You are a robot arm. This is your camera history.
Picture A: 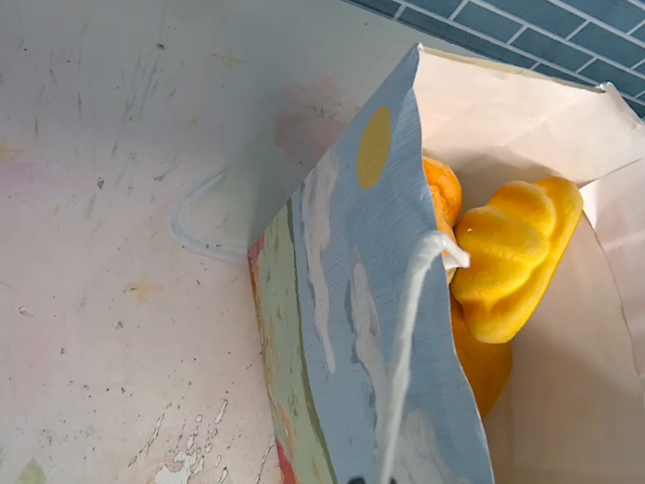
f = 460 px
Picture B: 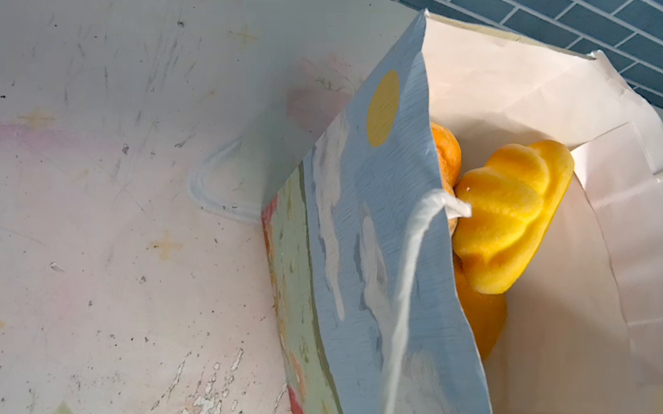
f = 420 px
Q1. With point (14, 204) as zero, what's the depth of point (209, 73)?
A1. 8.0 centimeters

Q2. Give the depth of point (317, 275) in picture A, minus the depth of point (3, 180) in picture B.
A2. -12.5 centimeters

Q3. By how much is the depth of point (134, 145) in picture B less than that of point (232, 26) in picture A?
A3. 7.8 centimeters

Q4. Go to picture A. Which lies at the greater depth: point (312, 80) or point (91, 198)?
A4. point (312, 80)

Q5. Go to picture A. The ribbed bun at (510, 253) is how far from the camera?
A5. 21.9 centimeters

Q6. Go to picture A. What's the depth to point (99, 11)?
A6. 41.6 centimeters

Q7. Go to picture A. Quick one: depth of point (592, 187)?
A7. 22.4 centimeters

